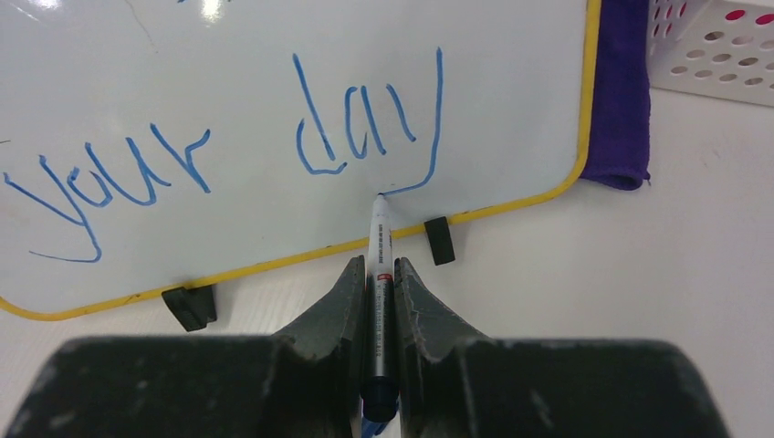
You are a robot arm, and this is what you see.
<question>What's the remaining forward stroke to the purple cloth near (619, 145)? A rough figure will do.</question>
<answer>Something like 12 cm.</answer>
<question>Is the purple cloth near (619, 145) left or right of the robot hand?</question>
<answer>Right.</answer>
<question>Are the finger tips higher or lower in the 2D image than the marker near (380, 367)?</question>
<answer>In the 2D image, the finger tips appear higher than the marker near (380, 367).</answer>
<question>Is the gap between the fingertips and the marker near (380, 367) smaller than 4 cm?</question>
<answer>no</answer>
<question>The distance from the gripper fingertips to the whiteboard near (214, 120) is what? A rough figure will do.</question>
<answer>Approximately 11 cm.</answer>
